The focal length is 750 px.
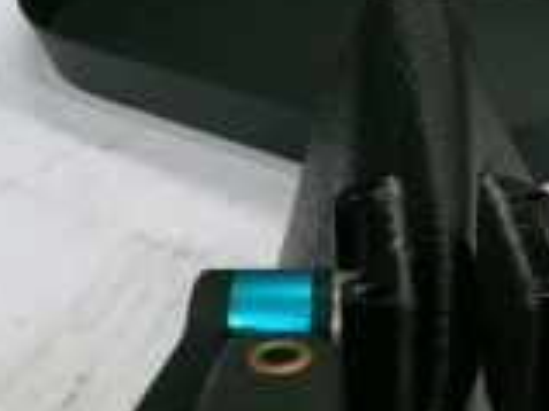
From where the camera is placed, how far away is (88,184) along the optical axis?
0.306m

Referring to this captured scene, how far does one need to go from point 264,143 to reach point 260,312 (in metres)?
0.199

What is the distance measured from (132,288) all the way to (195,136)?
76mm

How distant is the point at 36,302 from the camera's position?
0.879 feet

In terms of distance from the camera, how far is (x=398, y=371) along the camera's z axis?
0.281 feet

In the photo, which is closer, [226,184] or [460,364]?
[460,364]

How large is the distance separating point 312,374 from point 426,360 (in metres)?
0.037

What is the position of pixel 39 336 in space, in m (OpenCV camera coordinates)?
(-0.076, 0.044, 0.256)

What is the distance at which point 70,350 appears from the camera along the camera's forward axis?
248mm

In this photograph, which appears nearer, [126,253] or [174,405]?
[174,405]

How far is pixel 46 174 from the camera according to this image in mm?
317

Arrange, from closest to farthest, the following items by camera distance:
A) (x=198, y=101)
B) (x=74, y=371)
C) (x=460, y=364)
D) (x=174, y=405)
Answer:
1. (x=174, y=405)
2. (x=460, y=364)
3. (x=74, y=371)
4. (x=198, y=101)

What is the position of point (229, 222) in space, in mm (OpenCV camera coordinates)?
(-15, 7, 272)

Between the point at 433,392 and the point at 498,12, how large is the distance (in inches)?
9.98

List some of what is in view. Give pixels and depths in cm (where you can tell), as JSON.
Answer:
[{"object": "wallet", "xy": [409, 94]}, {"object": "tray", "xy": [139, 36], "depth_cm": 37.2}]

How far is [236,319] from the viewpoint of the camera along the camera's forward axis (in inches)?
3.66

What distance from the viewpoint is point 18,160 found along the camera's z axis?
12.92 inches

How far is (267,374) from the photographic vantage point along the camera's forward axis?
2.87 inches
